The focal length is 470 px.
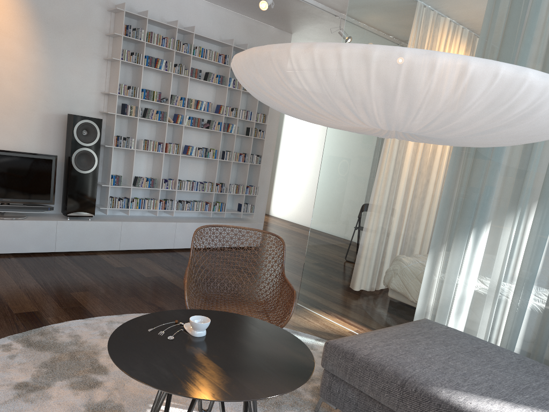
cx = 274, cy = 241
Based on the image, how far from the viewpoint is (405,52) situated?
4.42ft

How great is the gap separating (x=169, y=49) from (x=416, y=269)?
11.3ft

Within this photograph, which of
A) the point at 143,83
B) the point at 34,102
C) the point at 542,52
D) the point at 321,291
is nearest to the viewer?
the point at 542,52

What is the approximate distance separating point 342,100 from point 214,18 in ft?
14.6

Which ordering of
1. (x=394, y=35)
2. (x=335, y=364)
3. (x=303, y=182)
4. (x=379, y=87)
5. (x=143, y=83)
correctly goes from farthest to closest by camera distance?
(x=303, y=182), (x=143, y=83), (x=394, y=35), (x=335, y=364), (x=379, y=87)

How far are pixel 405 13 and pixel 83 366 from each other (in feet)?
10.2

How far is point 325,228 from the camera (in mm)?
3943

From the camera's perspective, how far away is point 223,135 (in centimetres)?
590

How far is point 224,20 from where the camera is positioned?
5.52m

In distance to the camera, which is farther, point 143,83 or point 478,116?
point 143,83

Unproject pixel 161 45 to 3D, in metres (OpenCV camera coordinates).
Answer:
(-1.17, -2.02, 4.89)

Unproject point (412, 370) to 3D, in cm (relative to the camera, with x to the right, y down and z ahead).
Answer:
(62, 58, 214)

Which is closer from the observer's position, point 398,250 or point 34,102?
point 398,250

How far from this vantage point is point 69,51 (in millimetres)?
4535

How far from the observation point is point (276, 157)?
9.28m

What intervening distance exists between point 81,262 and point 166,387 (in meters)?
3.20

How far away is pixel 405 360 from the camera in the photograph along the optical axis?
223 cm

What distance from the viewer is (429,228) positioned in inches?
127

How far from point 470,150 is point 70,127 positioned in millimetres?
3494

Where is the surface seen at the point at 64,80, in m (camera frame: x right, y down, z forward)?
(-2.02, -1.55, 4.56)

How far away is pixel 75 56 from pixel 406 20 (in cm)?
312

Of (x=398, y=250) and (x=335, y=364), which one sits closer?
(x=335, y=364)

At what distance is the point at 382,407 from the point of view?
2.16 metres
